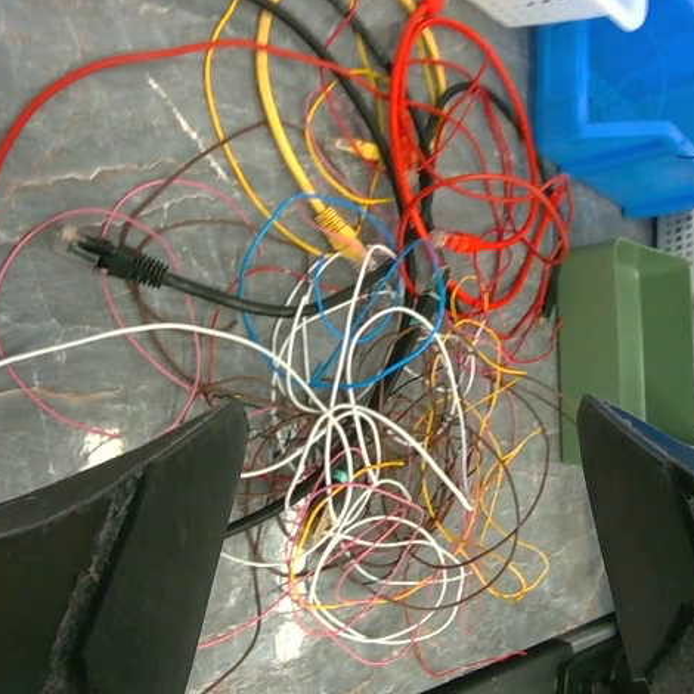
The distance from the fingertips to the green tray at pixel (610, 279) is 38 centimetres.
